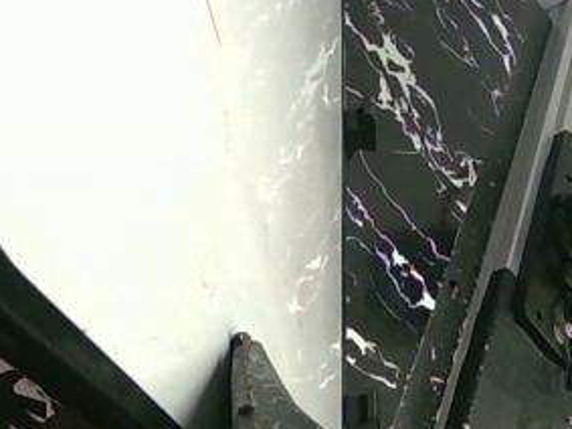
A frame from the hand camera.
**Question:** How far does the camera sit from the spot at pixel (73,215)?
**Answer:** I'd say 8.0 cm.

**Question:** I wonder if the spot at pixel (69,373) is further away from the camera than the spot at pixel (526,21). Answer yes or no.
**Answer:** No

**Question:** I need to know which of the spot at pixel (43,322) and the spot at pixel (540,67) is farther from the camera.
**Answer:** The spot at pixel (540,67) is deeper.

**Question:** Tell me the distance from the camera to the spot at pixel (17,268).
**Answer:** Its depth is about 6.7 cm.

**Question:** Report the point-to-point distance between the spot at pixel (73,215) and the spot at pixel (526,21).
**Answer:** My estimate is 65.6 cm.

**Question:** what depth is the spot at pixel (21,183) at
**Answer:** Estimated at 6.8 cm.

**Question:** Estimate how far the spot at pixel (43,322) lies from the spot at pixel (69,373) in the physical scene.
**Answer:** Estimated: 0.9 cm.

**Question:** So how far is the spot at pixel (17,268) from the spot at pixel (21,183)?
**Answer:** ~0.8 cm

